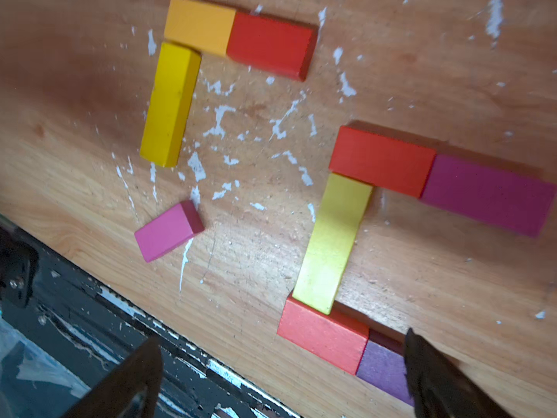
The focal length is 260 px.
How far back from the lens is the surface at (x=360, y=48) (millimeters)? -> 173 millimeters.
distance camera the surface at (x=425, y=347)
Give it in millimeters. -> 84 millimeters.
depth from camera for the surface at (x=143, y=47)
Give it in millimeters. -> 237 millimeters.
